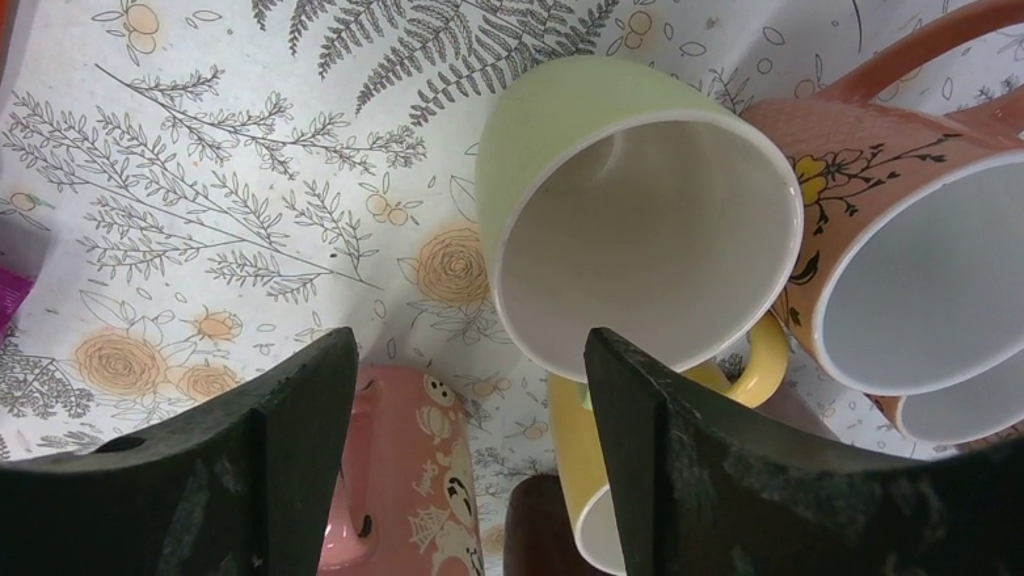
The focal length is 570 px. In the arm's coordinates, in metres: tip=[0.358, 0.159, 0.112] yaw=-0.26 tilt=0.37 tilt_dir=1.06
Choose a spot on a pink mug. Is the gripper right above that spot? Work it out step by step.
Pink mug: pixel (404, 526)
Spot straight below the gripper: (448, 190)
Offset right in the picture ≈ -0.024 m
Offset up in the picture ≈ -0.093 m
Picture right, in the arm's axes = (cos(yaw), sin(yaw)) = (cos(-0.26), sin(-0.26)) = (0.966, -0.257)
Picture up, in the arm's axes = (-sin(yaw), cos(yaw)) = (0.257, 0.966)
Move = offset right · picture right + offset up · picture up = -0.024 · (0.966, -0.257) + (-0.093) · (0.257, 0.966) = (-0.047, -0.084) m
New position = tip + move = (0.358, 0.159) + (-0.047, -0.084) = (0.311, 0.075) m
Distance to move = √((-0.047)² + (-0.084)²) = 0.096 m
Lined up (within 0.02 m)? 0.096 ≥ 0.02, so no
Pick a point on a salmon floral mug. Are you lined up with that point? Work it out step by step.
Salmon floral mug: pixel (898, 307)
Spot straight below the gripper: (448, 190)
Offset right in the picture ≈ 0.148 m
Offset up in the picture ≈ -0.017 m
Picture right, in the arm's axes = (cos(yaw), sin(yaw)) = (cos(-0.26), sin(-0.26)) = (0.966, -0.257)
Picture up, in the arm's axes = (-sin(yaw), cos(yaw)) = (0.257, 0.966)
Move = offset right · picture right + offset up · picture up = 0.148 · (0.966, -0.257) + (-0.017) · (0.257, 0.966) = (0.139, -0.054) m
New position = tip + move = (0.358, 0.159) + (0.139, -0.054) = (0.497, 0.105) m
Distance to move = √(0.139² + (-0.054)²) = 0.149 m
Lined up (within 0.02 m)? 0.149 ≥ 0.02, so no
